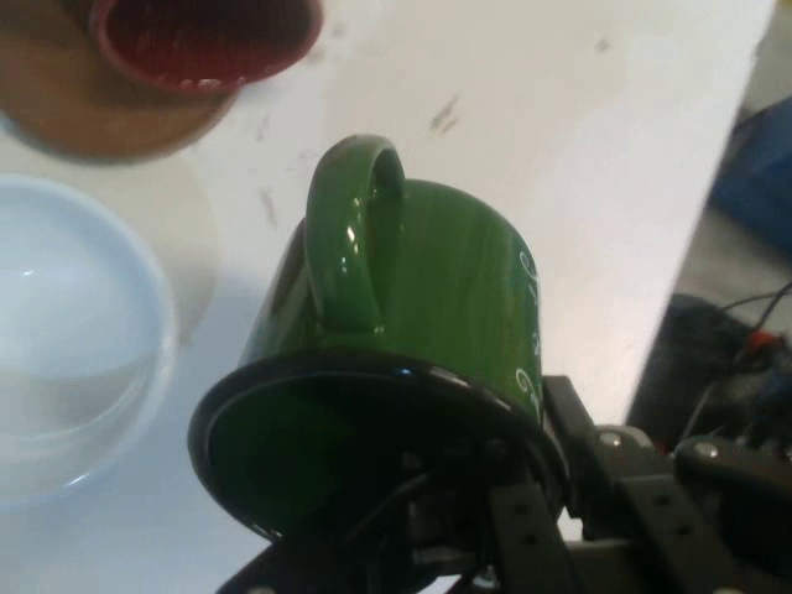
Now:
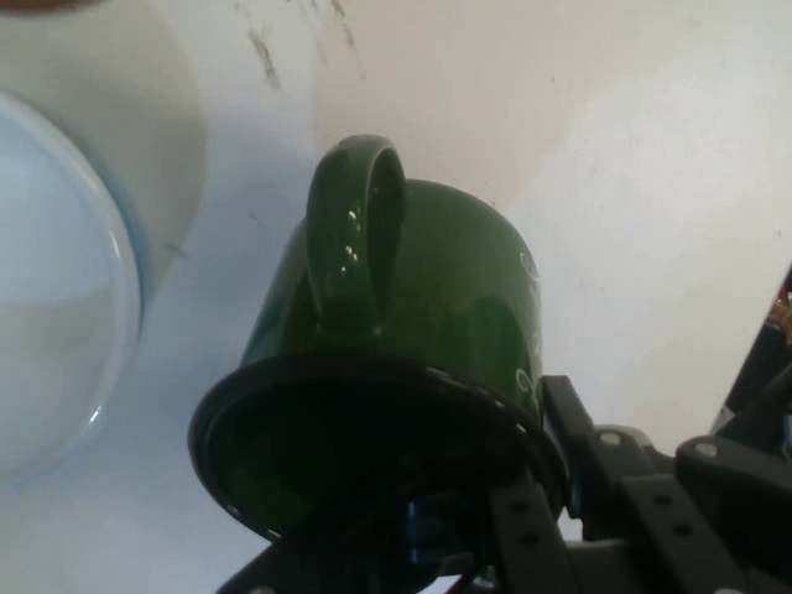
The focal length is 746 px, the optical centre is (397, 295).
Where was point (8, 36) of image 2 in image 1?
[77, 181]
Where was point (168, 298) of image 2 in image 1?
[173, 381]
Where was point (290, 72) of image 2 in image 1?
[285, 217]
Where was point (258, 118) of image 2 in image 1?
[259, 247]
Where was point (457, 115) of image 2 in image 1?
hidden
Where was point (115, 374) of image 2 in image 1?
[146, 409]
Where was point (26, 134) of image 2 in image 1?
[109, 229]
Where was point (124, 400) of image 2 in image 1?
[123, 467]
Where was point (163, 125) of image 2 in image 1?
[187, 249]
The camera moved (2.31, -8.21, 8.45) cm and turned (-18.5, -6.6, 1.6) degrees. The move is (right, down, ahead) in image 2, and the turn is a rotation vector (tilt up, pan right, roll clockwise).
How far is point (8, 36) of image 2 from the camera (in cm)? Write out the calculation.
In image 1: (77, 181)
Lens distortion: small
Corrected for the turn = (77, 181) rotated by (18.5, 6.6, -1.6) degrees = (141, -68)
Disparity in x = 141 - 8 = 133 px
Pixels from centre = 141 - 397 = -256 px
Depth = (focal length * move right - pixels from centre * move ahead) / disparity = (746 * 2.31 - (-256) * 8.45) / 133 = (1723.26 - (-2163.2)) / 133 = 3886.46 / 133 = 29.2 cm
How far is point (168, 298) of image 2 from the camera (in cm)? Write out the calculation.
In image 1: (173, 381)
Lens distortion: small
Corrected for the turn = (173, 381) rotated by (18.5, 6.6, -1.6) degrees = (261, 143)
Disparity in y = 143 - 298 = -155 px
Pixels from centre = 143 - 295 = -152 px
Depth = (focal length * move down - pixels from centre * move ahead) / disparity = (746 * (-8.21) - (-152) * 8.45) / (-155) = (-6124.66 - (-1284.4)) / (-155) = -4840.26 / (-155) = 31.2 cm
